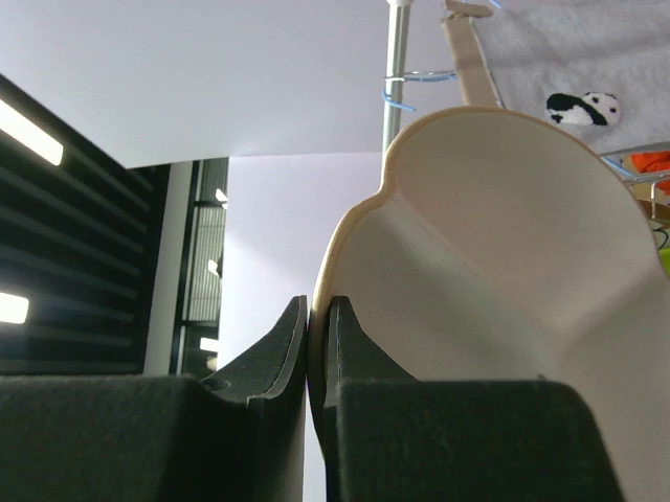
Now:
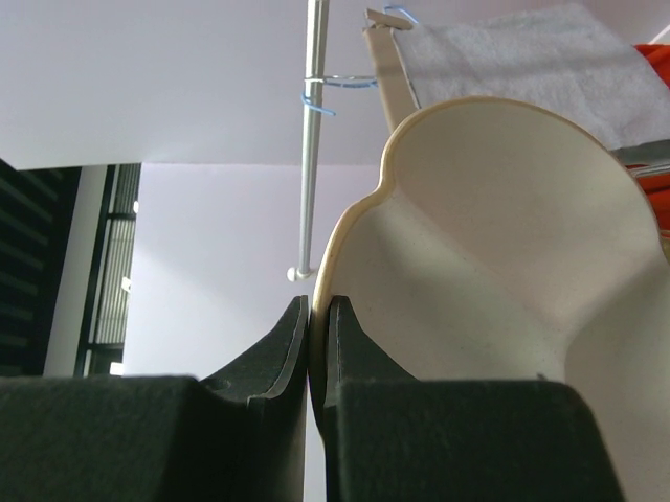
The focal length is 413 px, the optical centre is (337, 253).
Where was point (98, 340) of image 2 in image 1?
[191, 317]
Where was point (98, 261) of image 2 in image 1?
[189, 246]
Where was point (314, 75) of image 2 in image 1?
[395, 74]
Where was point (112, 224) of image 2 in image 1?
[199, 211]
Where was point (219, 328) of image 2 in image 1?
hidden
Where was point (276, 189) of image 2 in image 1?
[354, 177]
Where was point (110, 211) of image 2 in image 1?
[197, 199]
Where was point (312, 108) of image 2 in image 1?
[392, 105]
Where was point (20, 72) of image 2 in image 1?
[132, 84]
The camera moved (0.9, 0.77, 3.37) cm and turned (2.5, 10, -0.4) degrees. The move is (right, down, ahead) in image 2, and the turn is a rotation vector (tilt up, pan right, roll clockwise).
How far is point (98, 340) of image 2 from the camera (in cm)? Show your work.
In image 1: (191, 317)
Lens distortion: small
With the camera's turn undone = (191, 317) rotated by (-2.5, -10, 0.4) degrees = (101, 340)
Shift in x = 101 - 98 = 3 px, too small to triangulate
Estimated depth ~ 259.6 cm
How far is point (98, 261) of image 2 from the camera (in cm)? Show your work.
In image 1: (189, 246)
Lens distortion: small
With the camera's turn undone = (189, 246) rotated by (-2.5, -10, 0.4) degrees = (101, 263)
Shift in x = 101 - 98 = 3 px, too small to triangulate
Estimated depth ~ 275.5 cm
